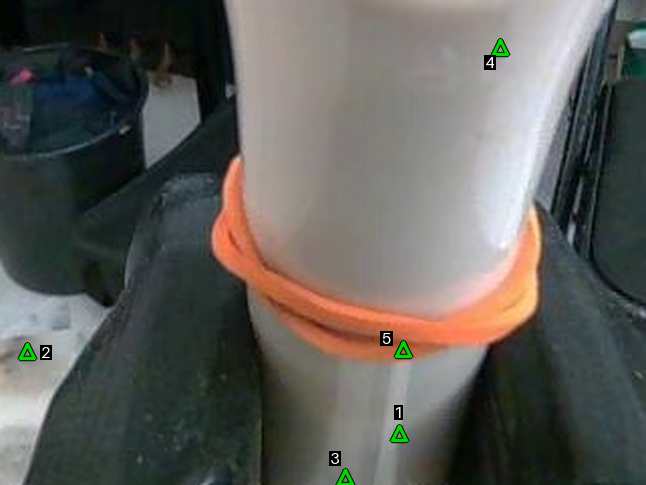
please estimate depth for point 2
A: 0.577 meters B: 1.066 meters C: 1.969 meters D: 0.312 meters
B
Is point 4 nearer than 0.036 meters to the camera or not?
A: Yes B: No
B
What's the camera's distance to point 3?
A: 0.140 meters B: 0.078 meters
B
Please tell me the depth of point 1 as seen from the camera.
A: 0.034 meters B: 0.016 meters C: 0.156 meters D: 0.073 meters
D
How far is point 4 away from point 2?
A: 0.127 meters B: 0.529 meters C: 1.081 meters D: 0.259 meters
C
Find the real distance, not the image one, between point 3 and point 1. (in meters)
0.009 meters
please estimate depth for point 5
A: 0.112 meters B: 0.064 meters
B
